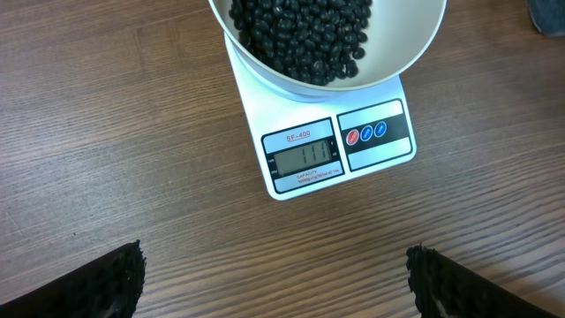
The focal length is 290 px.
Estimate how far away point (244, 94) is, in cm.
25.6
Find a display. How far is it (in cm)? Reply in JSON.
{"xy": [309, 155], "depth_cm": 26.3}
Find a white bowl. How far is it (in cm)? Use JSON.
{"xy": [404, 20], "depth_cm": 22.7}
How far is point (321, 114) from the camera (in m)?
0.263
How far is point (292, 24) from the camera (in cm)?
22.5
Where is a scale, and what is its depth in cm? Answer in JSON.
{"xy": [328, 140], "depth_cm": 26.5}
